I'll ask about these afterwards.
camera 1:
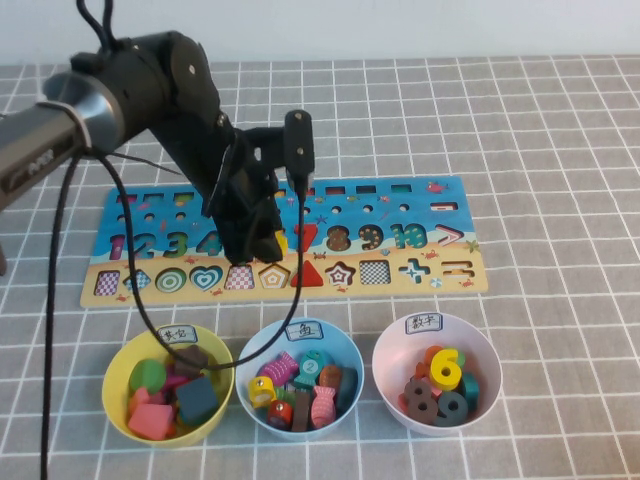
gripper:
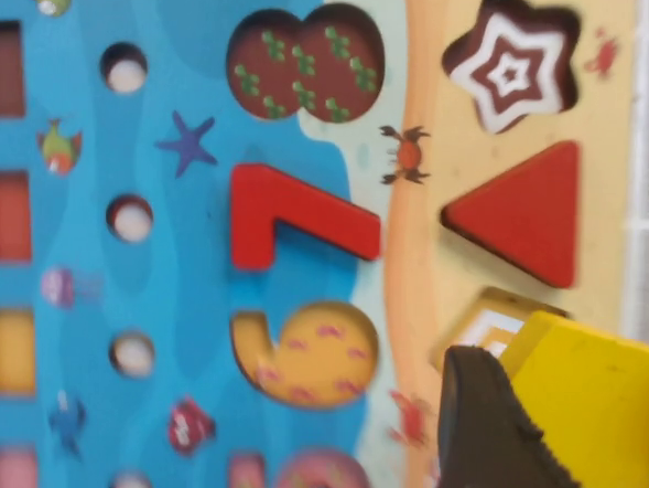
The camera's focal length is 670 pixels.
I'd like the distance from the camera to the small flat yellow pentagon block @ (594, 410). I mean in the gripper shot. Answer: Approximately 11.5 centimetres.
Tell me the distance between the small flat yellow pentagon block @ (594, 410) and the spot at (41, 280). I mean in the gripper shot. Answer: Approximately 14.2 centimetres.
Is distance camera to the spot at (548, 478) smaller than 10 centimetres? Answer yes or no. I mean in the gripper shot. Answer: Yes.
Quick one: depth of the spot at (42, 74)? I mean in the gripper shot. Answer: Approximately 18.1 centimetres.
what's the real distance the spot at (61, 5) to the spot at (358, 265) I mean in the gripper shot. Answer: Approximately 10.3 centimetres.
